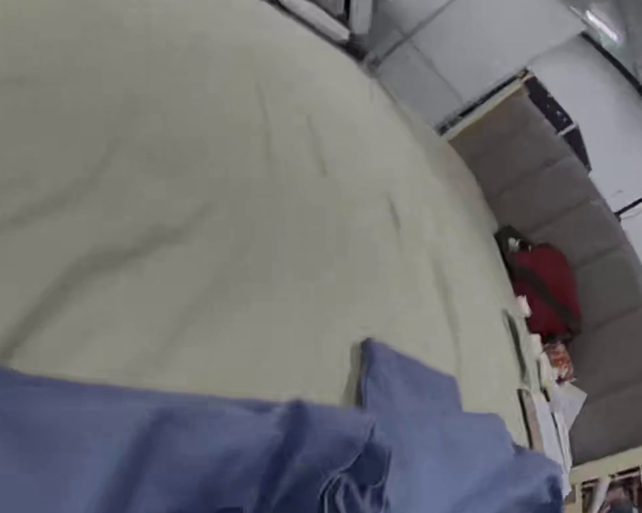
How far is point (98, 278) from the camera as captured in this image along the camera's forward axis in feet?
0.461

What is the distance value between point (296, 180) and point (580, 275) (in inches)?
36.42

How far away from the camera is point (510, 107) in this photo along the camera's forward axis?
1.173 meters

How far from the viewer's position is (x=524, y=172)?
107.7cm

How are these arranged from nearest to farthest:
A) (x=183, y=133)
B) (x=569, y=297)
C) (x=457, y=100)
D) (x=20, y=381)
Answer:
(x=20, y=381)
(x=183, y=133)
(x=569, y=297)
(x=457, y=100)

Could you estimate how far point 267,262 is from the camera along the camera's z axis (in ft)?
0.738

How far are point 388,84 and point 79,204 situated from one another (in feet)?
11.220

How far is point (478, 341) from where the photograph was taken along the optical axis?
44.0 cm

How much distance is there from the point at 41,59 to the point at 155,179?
13.8 centimetres

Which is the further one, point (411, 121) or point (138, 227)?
point (411, 121)

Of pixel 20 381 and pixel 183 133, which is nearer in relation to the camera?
pixel 20 381

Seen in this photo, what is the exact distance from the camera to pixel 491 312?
1.796ft

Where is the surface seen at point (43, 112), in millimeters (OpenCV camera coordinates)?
(-151, -94, 170)

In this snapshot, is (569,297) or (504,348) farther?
(569,297)

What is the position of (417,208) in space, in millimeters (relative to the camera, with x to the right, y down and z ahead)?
(133, -69, 515)

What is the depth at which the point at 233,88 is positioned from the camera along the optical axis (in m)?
0.340

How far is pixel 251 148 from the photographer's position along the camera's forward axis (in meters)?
0.291

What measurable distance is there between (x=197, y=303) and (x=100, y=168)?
0.304 feet

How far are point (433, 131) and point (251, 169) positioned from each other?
3.273ft

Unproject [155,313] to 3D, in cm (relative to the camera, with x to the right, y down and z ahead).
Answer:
(-7.1, 2.3, 15.1)

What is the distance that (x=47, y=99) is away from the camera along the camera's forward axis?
0.178m

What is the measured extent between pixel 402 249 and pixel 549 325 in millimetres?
642

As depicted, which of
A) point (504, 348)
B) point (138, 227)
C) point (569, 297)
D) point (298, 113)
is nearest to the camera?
point (138, 227)
